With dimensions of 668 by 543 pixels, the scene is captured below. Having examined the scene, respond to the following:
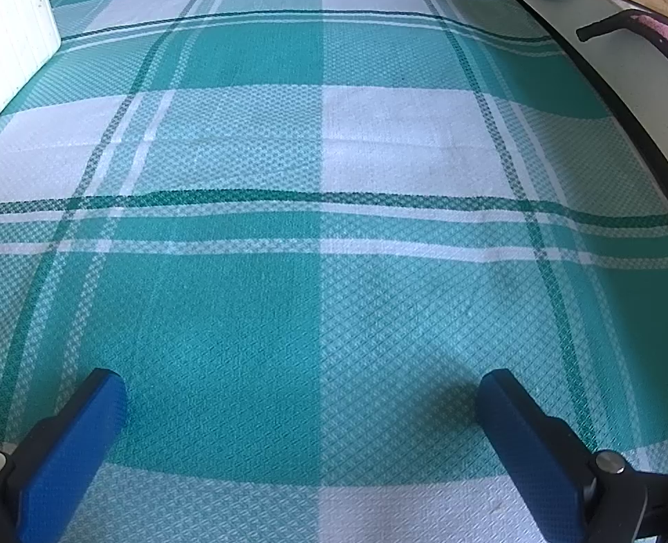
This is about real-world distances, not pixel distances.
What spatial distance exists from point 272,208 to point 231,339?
5.1 cm

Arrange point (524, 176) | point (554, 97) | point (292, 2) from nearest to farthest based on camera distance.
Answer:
point (524, 176)
point (554, 97)
point (292, 2)

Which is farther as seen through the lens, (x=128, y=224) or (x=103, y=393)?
(x=128, y=224)

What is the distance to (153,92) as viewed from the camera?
0.187 m

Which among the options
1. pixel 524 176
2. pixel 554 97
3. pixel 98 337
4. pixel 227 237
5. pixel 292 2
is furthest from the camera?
pixel 292 2

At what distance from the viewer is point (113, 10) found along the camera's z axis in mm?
256

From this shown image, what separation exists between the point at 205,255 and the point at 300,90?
100 mm

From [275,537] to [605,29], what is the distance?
0.888ft

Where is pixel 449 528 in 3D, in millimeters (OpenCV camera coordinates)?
(31, 66, 93)

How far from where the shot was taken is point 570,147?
7.11 inches

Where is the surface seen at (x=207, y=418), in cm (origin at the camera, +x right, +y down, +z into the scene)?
(-3.3, 4.0, 10.6)

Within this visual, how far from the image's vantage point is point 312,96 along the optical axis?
0.613 feet

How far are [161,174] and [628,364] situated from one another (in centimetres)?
18.8

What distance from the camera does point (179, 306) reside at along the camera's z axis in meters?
0.124

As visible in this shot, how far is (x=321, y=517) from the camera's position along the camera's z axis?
94 millimetres

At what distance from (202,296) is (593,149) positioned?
19.6 centimetres

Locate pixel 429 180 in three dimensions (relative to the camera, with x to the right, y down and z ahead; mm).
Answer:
(37, -35, 159)

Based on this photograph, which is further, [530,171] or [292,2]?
[292,2]

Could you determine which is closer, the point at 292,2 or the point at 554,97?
the point at 554,97

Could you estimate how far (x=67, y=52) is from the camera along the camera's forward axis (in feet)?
0.712

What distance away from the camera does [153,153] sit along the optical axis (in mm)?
162

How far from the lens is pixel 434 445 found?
106mm

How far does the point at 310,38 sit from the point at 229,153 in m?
0.110
